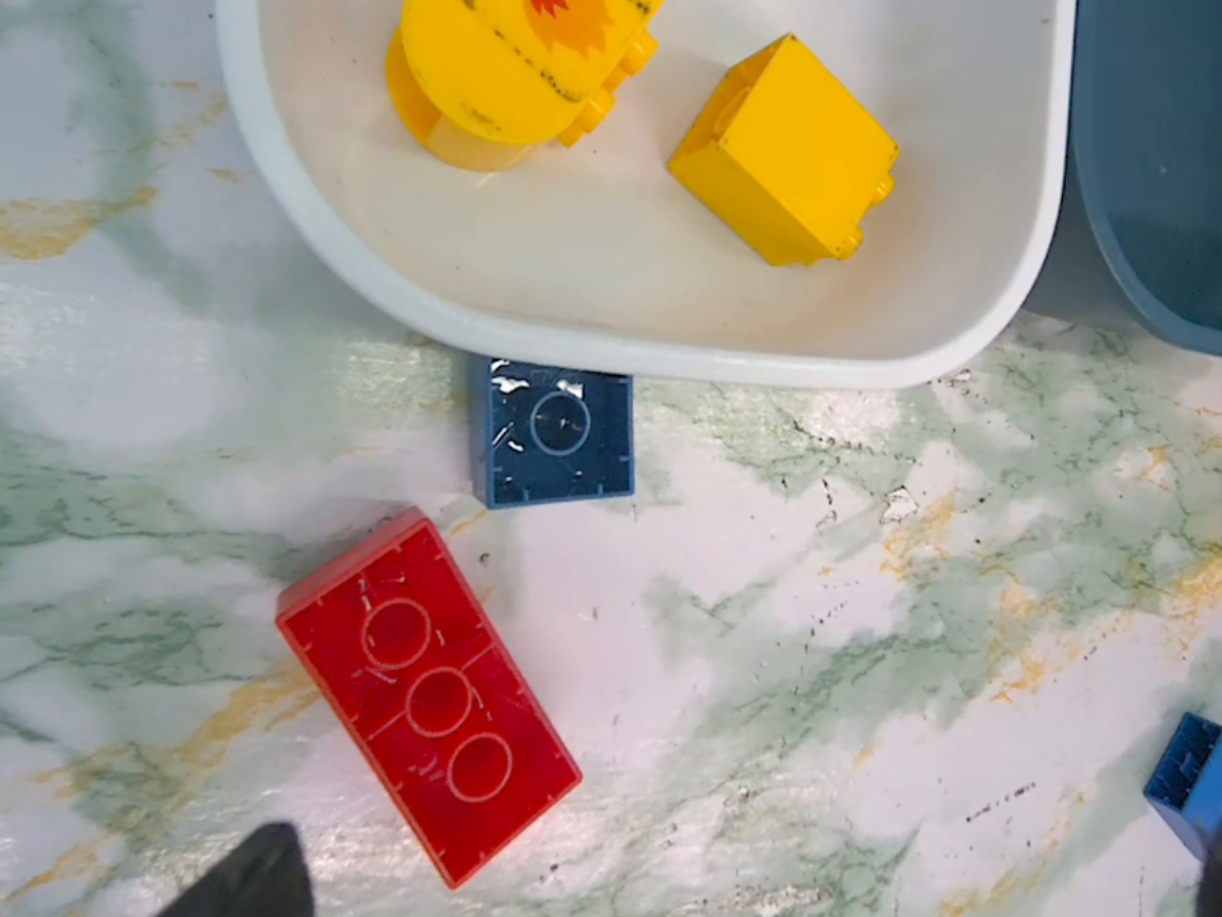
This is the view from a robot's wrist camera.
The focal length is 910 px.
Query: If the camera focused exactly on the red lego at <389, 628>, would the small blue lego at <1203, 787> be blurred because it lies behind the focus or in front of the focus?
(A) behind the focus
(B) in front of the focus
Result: (A) behind the focus
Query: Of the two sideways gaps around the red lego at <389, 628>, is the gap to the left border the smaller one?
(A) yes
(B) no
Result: (A) yes
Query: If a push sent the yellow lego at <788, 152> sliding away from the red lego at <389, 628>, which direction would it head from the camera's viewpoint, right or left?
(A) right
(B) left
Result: (A) right
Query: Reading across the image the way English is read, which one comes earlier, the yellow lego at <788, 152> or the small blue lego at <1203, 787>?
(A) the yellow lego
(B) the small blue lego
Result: (A) the yellow lego
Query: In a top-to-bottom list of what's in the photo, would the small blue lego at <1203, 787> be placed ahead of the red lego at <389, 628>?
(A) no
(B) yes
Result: (A) no
